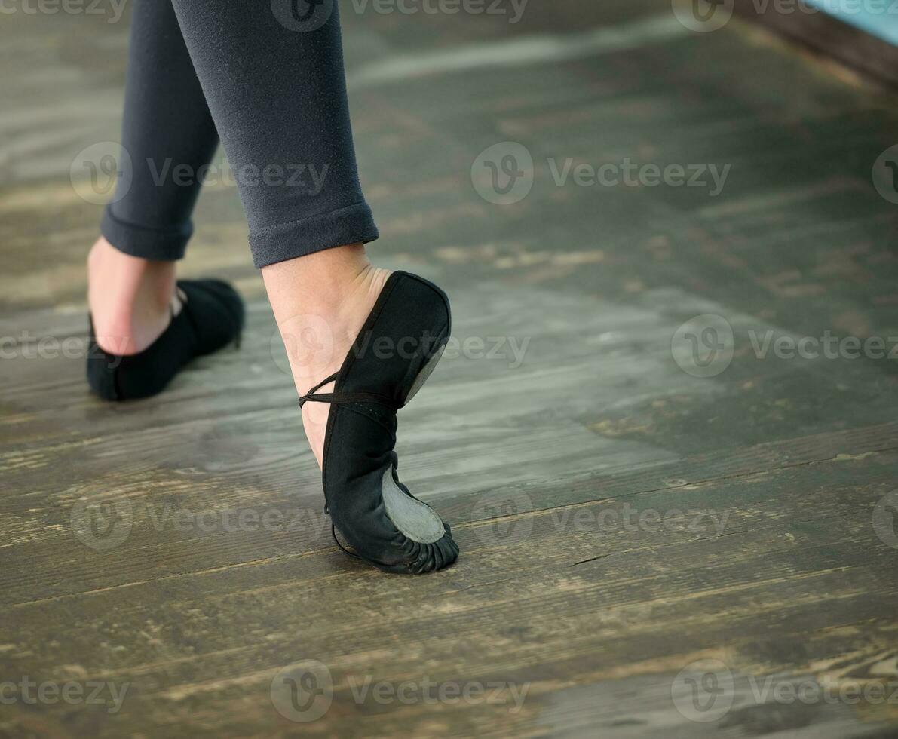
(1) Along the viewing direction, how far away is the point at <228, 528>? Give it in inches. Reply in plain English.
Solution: Relative to the camera, the point at <228, 528> sits at a depth of 47.9 inches.
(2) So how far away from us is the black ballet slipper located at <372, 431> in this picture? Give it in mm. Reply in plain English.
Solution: In this image, the depth of the black ballet slipper located at <372, 431> is roughly 1128 millimetres.
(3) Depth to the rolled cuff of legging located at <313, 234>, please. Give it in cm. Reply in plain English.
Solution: The rolled cuff of legging located at <313, 234> lies at roughly 109.4 centimetres from the camera.
